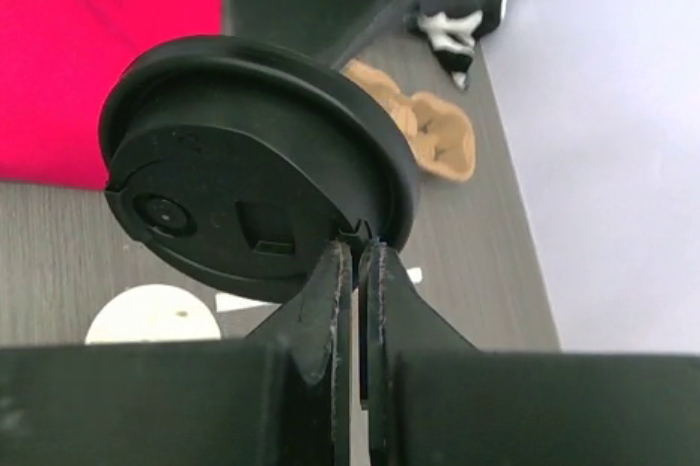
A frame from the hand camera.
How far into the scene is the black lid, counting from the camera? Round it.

0.13 m

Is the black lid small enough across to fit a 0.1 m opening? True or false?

True

